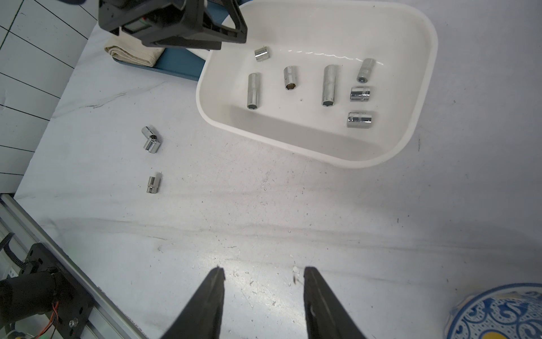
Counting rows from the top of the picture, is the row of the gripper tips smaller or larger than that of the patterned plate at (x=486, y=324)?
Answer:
Smaller
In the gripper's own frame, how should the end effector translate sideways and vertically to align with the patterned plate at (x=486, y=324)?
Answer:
Right: 19.9 cm and down: 10.5 cm
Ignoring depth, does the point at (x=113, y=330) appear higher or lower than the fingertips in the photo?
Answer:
Lower
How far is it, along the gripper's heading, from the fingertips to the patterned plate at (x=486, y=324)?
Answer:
3.4 cm
